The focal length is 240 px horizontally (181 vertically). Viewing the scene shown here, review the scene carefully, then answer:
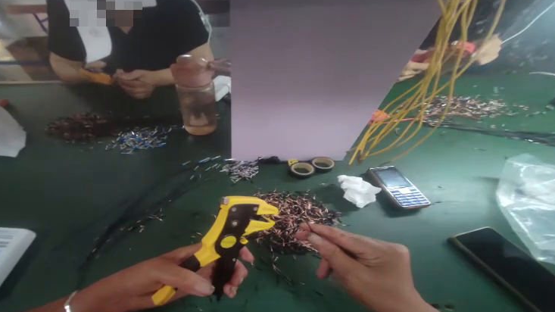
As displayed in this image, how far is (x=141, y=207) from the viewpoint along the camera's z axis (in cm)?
38.3

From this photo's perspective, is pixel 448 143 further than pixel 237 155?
Yes

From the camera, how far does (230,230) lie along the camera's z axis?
0.214 m

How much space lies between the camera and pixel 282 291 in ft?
0.964

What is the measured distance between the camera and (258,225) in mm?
241

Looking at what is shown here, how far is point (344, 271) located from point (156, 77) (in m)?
0.758

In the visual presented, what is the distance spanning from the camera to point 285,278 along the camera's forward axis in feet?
1.024

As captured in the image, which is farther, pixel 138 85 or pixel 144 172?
pixel 138 85

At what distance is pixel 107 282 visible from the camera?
0.183 metres

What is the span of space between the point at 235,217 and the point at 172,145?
0.406 m

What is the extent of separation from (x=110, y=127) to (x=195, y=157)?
0.925ft

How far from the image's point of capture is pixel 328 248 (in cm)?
23.3

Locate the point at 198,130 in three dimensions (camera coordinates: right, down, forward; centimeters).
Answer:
(-19.3, -8.1, 59.3)

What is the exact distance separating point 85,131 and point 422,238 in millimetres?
763

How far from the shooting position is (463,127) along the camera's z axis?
28.58 inches

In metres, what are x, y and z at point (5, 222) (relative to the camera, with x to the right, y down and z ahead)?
(-0.496, 0.146, 0.322)

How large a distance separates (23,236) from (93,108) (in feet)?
1.822

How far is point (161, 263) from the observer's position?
0.627ft

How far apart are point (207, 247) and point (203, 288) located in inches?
1.93

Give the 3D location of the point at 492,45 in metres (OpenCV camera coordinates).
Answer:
(0.472, -0.307, 0.783)
